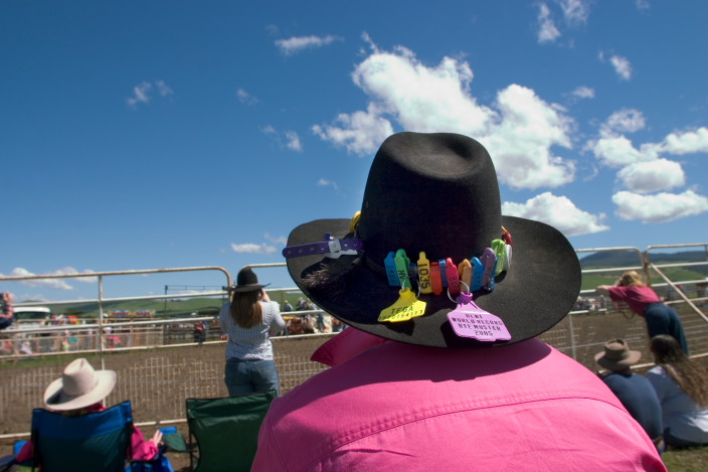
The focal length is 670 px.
1. camera to the yellow ear tag at (403, 308) distance pls
No need to be exact.
80 cm
2. Camera distance of the wide-brim hat at (443, 228)? No need to be exact.
85 cm
3. Measure how far the surface at (402, 280) and the yellow ear tag at (403, 308) are from each other. No need to be exact.
5 cm
4. What is the depth value of the surface at (457, 176)? No need to be exact.
85 cm
5. What's the depth of the colorful ear tag at (476, 321) in this frame? No need to be exact.
78 cm
6. If you measured straight from the colorful ear tag at (476, 321) to the wide-brim hat at (443, 228) with a ruler, what would you get? No need to be exact.
13 cm
7. Looking at this photo, what's the depth of the surface at (402, 280)? No need to be exact.
83 cm
